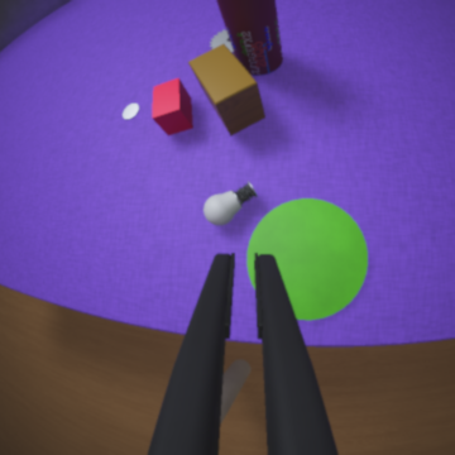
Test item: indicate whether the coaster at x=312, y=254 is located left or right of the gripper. right
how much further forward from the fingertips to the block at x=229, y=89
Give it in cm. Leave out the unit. 14.4
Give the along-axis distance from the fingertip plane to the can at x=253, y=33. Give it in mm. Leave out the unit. 169
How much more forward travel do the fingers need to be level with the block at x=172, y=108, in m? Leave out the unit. 0.171
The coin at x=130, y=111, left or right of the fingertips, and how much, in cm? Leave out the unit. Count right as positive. -14.4
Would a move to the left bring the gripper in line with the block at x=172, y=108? Yep.
